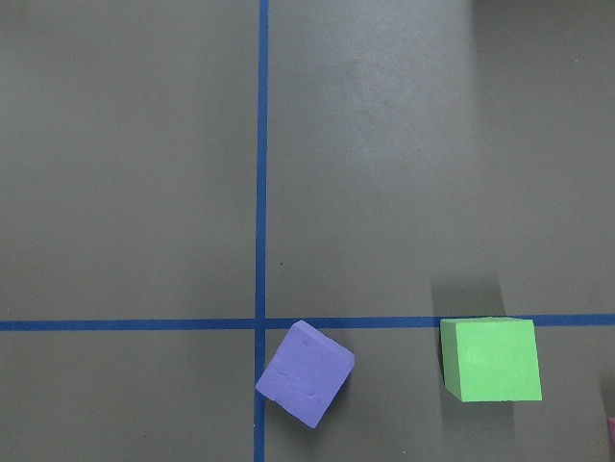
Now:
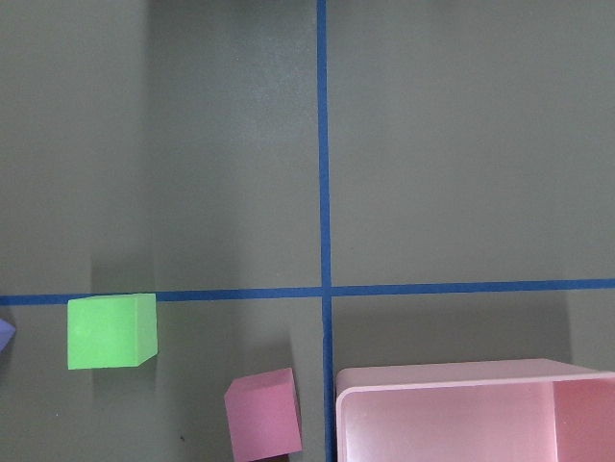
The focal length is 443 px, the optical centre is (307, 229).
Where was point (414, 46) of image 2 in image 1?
out of view
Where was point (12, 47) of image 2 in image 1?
[332, 60]
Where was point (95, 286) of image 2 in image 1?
[437, 308]
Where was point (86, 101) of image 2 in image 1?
[413, 111]
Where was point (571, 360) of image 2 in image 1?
out of view
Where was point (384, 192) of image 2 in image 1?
out of view
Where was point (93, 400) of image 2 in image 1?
[444, 438]
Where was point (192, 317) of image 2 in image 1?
[551, 344]
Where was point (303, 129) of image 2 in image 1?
out of view
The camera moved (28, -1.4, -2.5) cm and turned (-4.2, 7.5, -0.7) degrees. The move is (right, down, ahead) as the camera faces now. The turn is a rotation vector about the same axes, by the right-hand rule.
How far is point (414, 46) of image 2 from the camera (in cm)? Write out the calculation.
Same point in image 1: out of view, so can't triangulate
Depth ≈ 47.7 cm
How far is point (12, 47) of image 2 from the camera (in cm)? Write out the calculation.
Same point in image 1: (332, 60)
Lens distortion: small
With the camera's turn undone = (332, 60) rotated by (4.2, -7.5, 0.7) degrees = (276, 21)
Disparity in x = 276 - 12 = 264 px
Pixels from centre = 276 - 307 = -31 px
Depth = (focal length · move right - pixels from centre · move ahead) / disparity = (443 · 28 - (-31) · (-2.5)) / 264 = (12404 - 77.5) / 264 = 12326.5 / 264 = 46.7 cm
